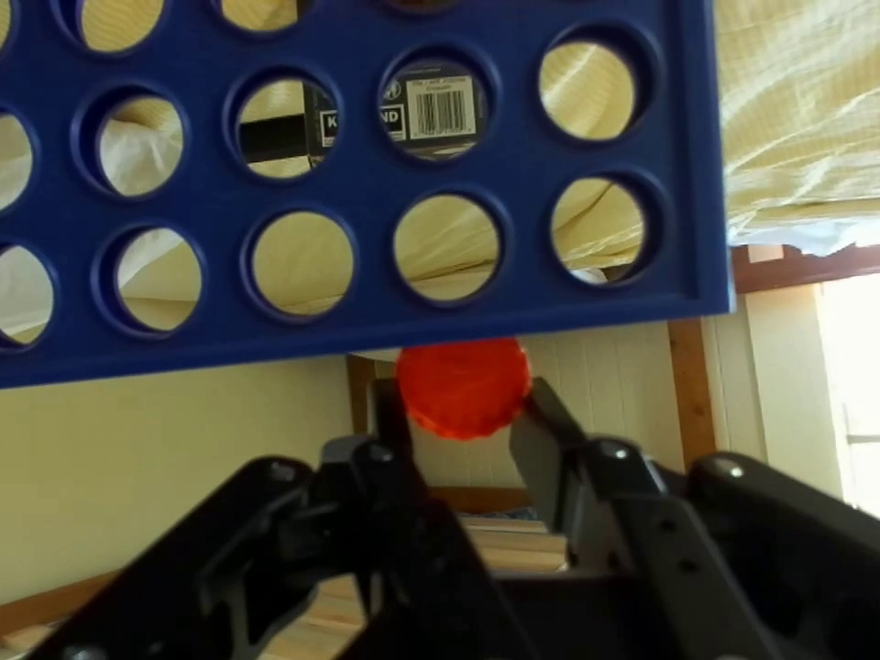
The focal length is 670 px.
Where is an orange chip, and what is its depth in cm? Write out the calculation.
Location: (466, 381)
Endpoints: (402, 397), (531, 384)
Size in the image = sqrt((531 - 402)^2 + (397 - 384)^2) = 130 px
Real size ≈ 2.9 cm
Depth = focal length * real size / size in the image = 670 * 2.9 / 130 = 14.9 cm
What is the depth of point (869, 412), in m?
1.363
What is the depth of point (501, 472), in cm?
189.2
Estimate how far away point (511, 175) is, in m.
0.144
